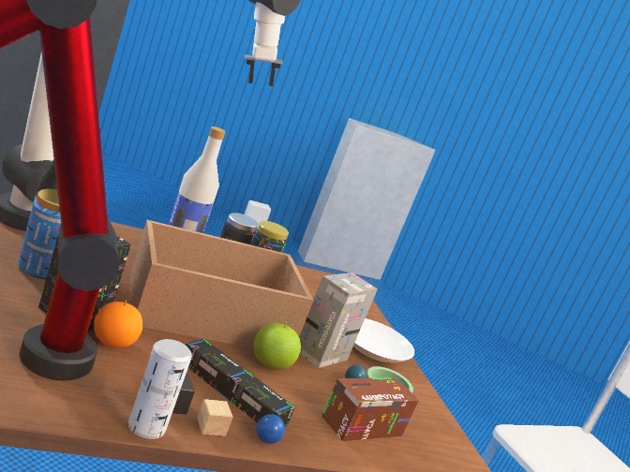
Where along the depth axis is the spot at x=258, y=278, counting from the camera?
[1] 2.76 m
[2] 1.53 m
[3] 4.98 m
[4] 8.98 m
2

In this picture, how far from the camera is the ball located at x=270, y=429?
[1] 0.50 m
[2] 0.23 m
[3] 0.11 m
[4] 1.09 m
4

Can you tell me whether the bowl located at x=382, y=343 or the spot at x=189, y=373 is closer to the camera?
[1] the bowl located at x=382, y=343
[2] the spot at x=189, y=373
2

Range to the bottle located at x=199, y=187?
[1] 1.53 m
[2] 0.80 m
1

